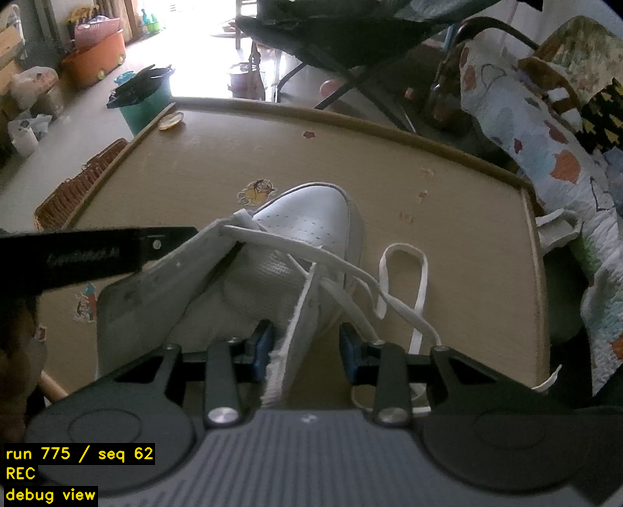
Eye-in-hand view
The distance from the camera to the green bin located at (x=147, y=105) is 79.3 centimeters.
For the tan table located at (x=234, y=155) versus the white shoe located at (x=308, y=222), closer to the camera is the white shoe.
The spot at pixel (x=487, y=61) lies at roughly 71.4 centimeters from the camera.
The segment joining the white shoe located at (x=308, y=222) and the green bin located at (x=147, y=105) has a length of 98.8 centimeters.
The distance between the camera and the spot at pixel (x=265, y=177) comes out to 26.3 centimeters.
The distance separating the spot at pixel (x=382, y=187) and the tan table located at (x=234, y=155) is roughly 15.3 centimeters.
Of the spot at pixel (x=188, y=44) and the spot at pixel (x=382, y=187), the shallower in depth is the spot at pixel (x=382, y=187).
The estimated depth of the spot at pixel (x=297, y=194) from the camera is 19.2 centimeters.
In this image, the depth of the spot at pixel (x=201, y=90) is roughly 122.0 centimeters.
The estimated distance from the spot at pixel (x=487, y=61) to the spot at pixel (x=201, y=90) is 131.0 centimeters.
